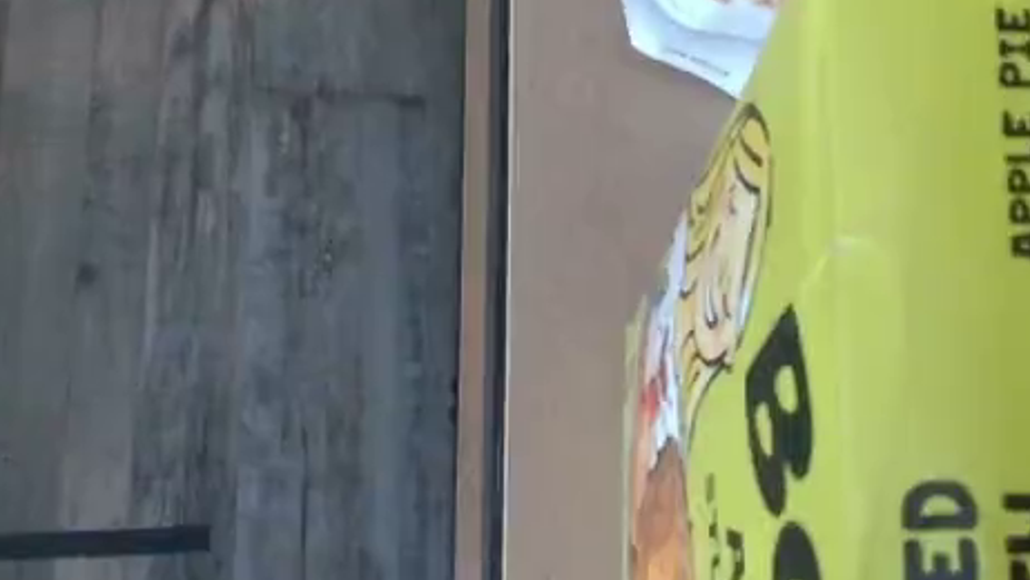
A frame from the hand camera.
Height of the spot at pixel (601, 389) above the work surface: 0 mm
